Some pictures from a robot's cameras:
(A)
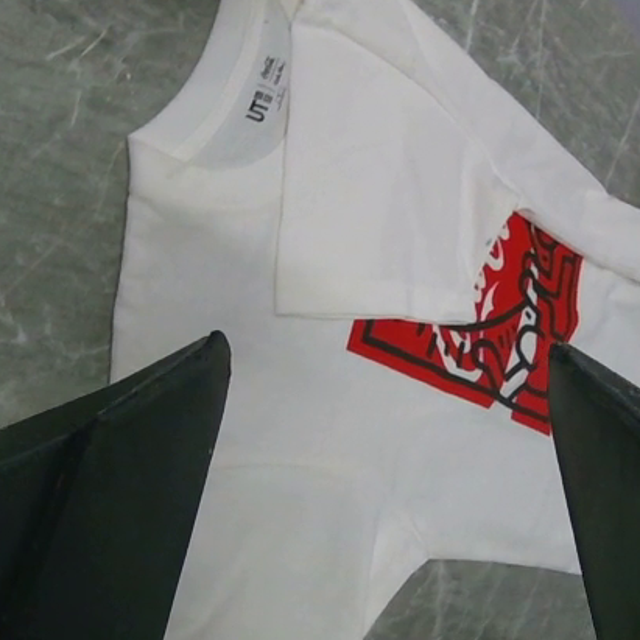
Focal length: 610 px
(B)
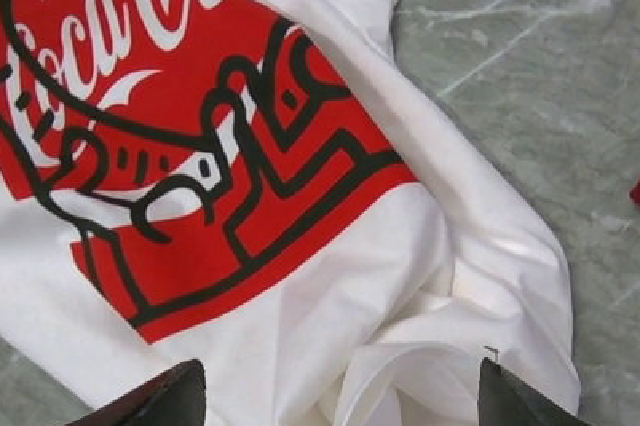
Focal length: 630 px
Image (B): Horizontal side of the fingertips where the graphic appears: left
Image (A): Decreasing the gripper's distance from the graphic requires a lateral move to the right.
